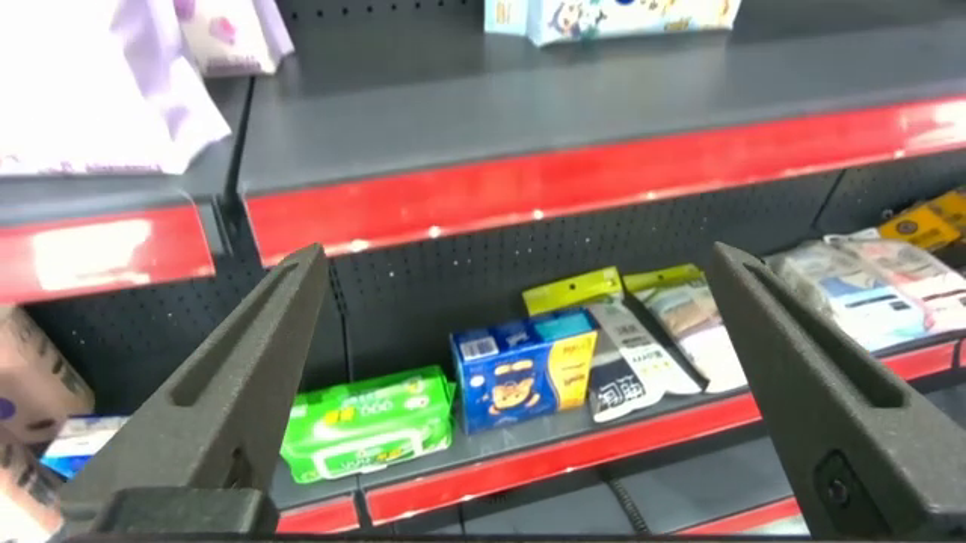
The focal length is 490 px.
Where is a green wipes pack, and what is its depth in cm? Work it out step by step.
Pixel: (367, 424)
Edge pixels: (359, 382), (377, 470)
Size in the image = sqrt((377 - 359)^2 + (470 - 382)^2) = 90 px
Real size: about 10.4 cm
Depth = focal length * real size / size in the image = 490 * 10.4 / 90 = 56.6 cm
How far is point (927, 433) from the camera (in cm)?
7.3
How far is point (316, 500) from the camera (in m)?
0.568
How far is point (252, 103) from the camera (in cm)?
37.7
